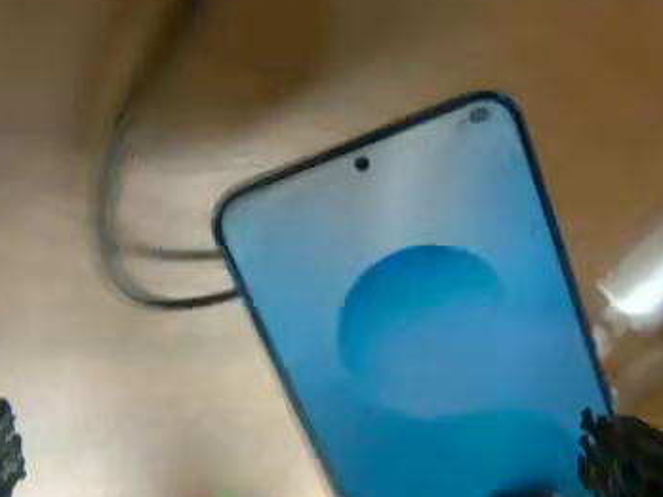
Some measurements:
Please tell me the depth of the surface at (225, 75) as seen from the camera. Answer in centimeters. Use a full sentence.
=> In camera coordinates, the surface at (225, 75) has a depth of 19.3 cm.
depth of the surface at (547, 80)
Answer in centimeters. Use a full sentence.
=> As far as I can tell, the surface at (547, 80) is 27.2 cm from the camera.
How far is the surface at (587, 52) from where the picture was taken, in centimeters? Use a full sentence.
=> Along the camera's viewing axis, the surface at (587, 52) is 27.1 cm out.
How far off is the surface at (654, 305) from whoever took this picture, in centimeters? Use a full sentence.
=> The surface at (654, 305) has a depth from the camera of 48.3 cm.
How far do you reckon the surface at (225, 75) is from the surface at (77, 404), in centimeters? Use a full sentence.
=> From the surface at (225, 75) to the surface at (77, 404) it is 17.0 cm.
Estimate how far from the lens the surface at (77, 404) is. Answer in centimeters. Use a full sentence.
=> The surface at (77, 404) sits 27.6 cm from the camera.
